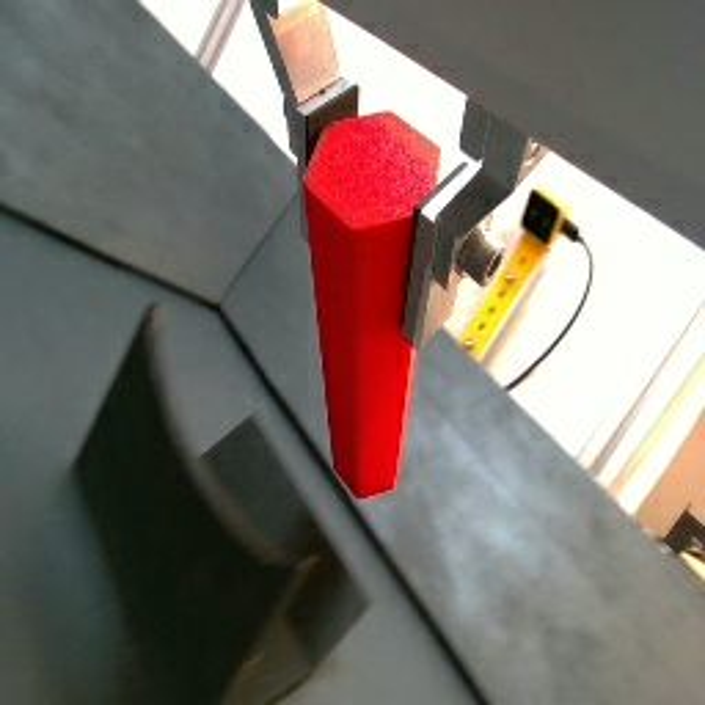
Relative to the camera, pixel (684,285) sits at a depth of 47.5 cm.
The segment joining pixel (461,406) and pixel (527,367) has a length of 15.9 cm.
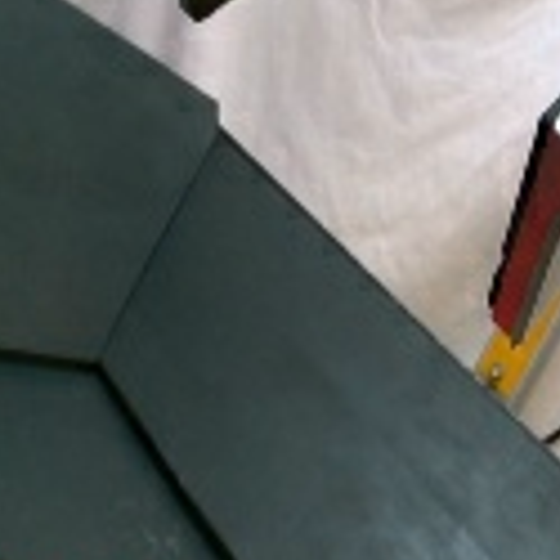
Relative to the camera, pixel (504,418) sits at a depth of 49.0 cm.
The segment joining pixel (217,217) and pixel (409,400) has a length of 20.8 cm.
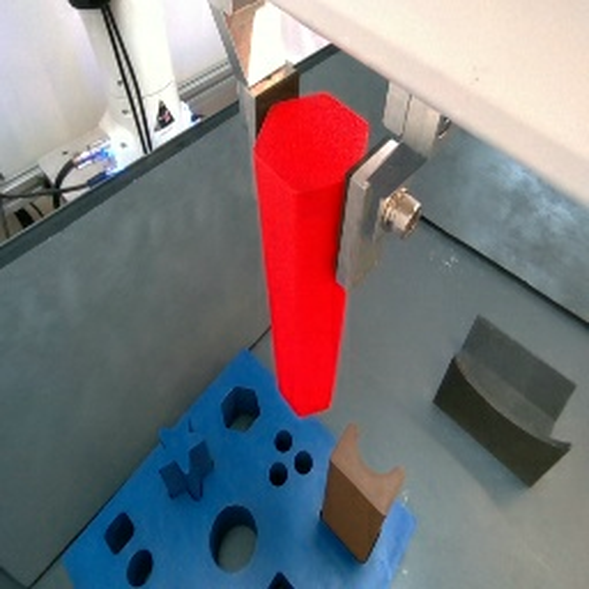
Relative to the camera, pixel (307,277) sits at a depth of 15.0 cm.
The segment joining pixel (143,196) and pixel (435,194) has a length of 45.9 cm.
